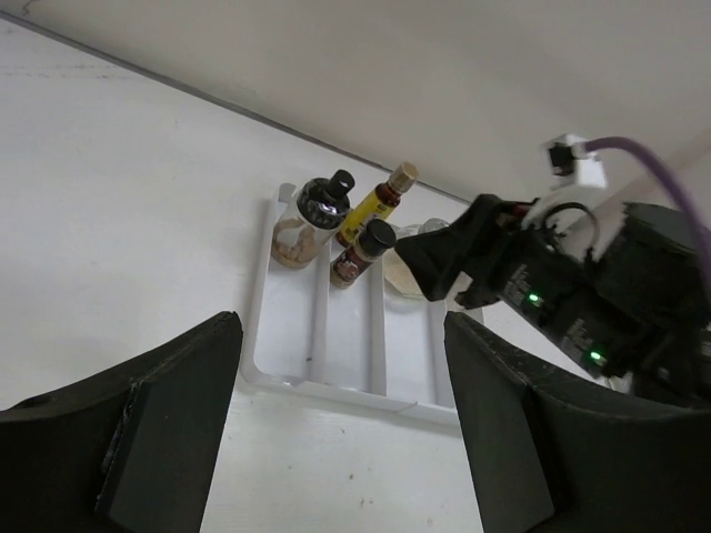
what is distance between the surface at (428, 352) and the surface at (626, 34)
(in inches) About 21 in.
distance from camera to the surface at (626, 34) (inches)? About 24 in.
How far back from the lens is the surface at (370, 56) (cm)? About 60 cm.
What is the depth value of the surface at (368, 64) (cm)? About 61 cm.
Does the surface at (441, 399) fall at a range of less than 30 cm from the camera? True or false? False.
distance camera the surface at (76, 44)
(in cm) About 55 cm.
